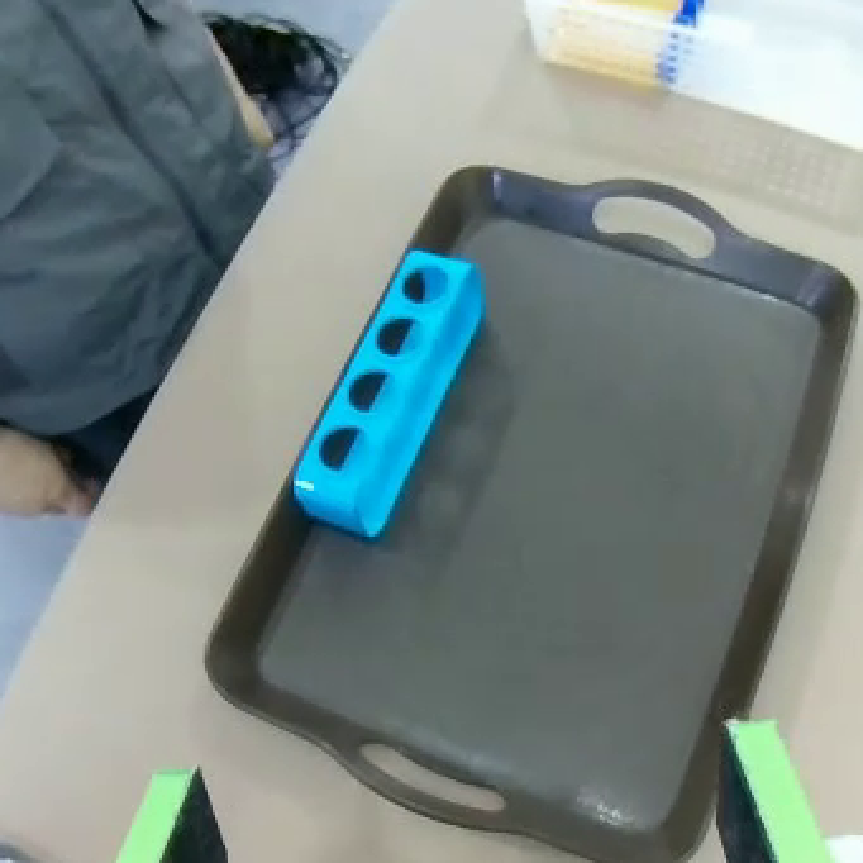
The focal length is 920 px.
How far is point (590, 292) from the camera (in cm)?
57.6
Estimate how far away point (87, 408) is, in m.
0.708
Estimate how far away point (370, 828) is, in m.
0.482
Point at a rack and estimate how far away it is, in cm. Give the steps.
Location: (385, 391)
Edges: (329, 522), (453, 259)
Span in pixels = √((453 - 329)² + (522 - 259)²) = 291 px
Real span ≈ 17.2 cm
Distance = focal length · real span / span in pixels = 920 · 17.2 / 291 = 54.4 cm
